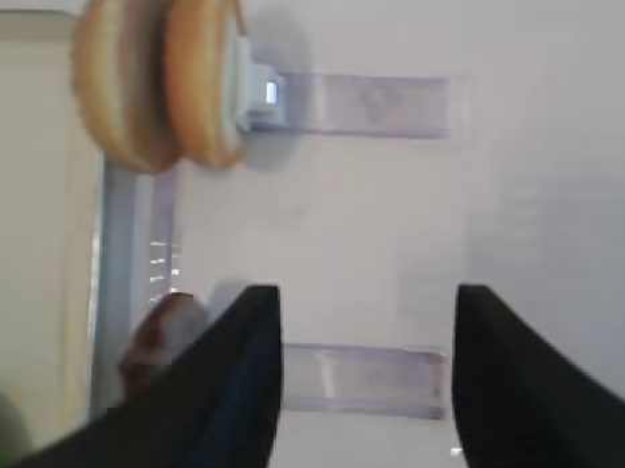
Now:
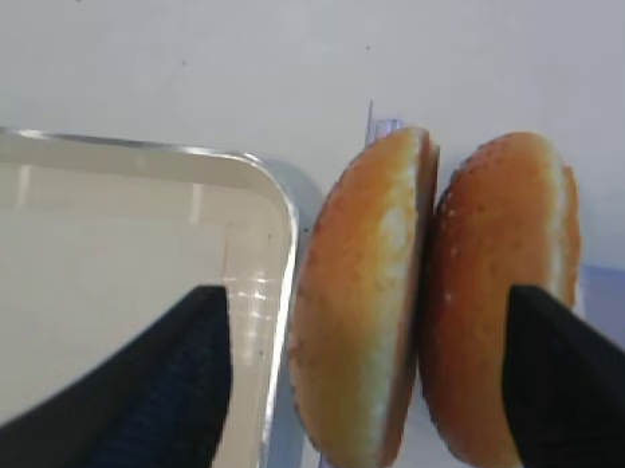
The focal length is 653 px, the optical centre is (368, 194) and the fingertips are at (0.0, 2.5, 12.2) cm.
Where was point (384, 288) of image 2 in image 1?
[104, 38]
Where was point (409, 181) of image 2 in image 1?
out of view
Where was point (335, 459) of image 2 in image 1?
[104, 144]
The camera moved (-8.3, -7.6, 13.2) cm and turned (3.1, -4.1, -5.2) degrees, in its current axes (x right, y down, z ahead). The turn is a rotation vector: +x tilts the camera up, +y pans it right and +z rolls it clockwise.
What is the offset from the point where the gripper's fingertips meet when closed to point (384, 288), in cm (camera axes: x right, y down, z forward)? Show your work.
In image 1: (104, 38)
Lens distortion: small
Corrected for the turn = (104, 38) rotated by (-3.1, 4.1, 5.2) degrees = (173, 58)
Parallax in y = 58 - 288 = -230 px
Pixels from centre = 58 - 194 = -136 px
Depth = (focal length · move down - pixels from centre · move ahead) / parallax = (653 · (-7.6) - (-136) · 13.2) / (-230) = (-4962.8 - (-1795.2)) / (-230) = -3167.6 / (-230) = 13.8 cm
Right of the camera = (x - centre x) · depth / focal length = (384 - 368) · 13.8 / 653 = 0.3 cm
Down from the camera = (y - centre y) · depth / focal length = (288 - 194) · 13.8 / 653 = 2.0 cm
From the fingertips = (right, down, depth) - fingertips = (0.3, 2.0, 13.8) - (0.0, 2.5, 12.2) = (0.3, -0.5, 1.6) cm
Is that point where the fingertips would close? no
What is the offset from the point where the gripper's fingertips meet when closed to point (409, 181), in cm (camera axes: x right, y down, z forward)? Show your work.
In image 1: out of view, so can't triangulate
Depth by eye ≈ 15.0 cm
Right of the camera = (x - centre x) · depth / focal length = (409 - 368) · 15.0 / 653 = 0.9 cm
Down from the camera = (y - centre y) · depth / focal length = (181 - 194) · 15.0 / 653 = -0.3 cm
From the fingertips = (right, down, depth) - fingertips = (0.9, -0.3, 15.0) - (0.0, 2.5, 12.2) = (0.9, -2.8, 2.8) cm
Is that point where the fingertips would close? no
